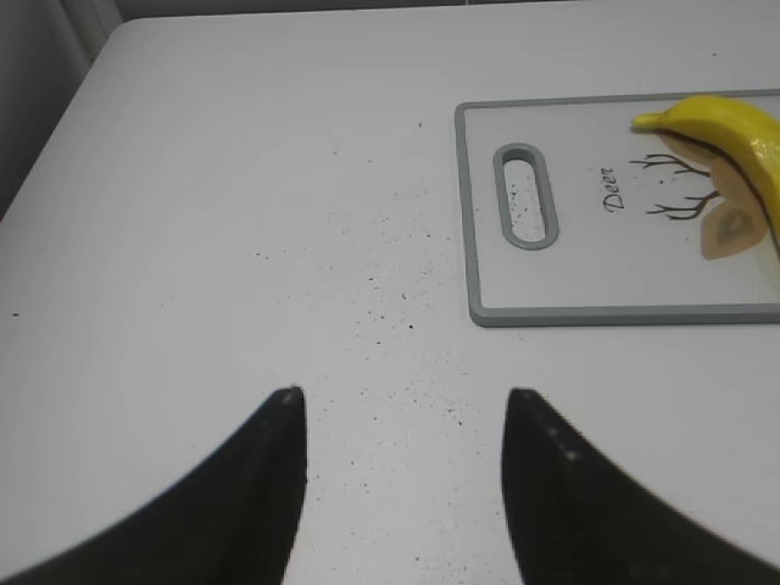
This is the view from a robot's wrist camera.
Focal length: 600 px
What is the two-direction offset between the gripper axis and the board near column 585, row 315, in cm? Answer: It's 11.8 centimetres to the right and 8.6 centimetres down in the gripper's frame.
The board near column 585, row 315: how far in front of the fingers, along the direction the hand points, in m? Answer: 0.250 metres forward.
